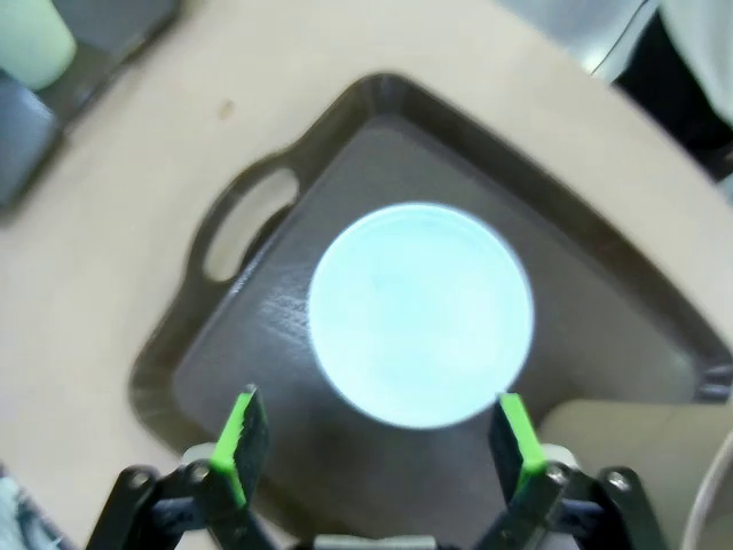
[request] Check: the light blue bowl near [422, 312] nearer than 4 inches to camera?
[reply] No.
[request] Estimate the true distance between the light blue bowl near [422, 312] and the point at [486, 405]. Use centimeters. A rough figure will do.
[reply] 6
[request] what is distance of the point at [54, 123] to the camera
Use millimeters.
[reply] 257
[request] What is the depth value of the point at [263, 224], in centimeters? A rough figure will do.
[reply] 25
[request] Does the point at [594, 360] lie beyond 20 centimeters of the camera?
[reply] Yes.
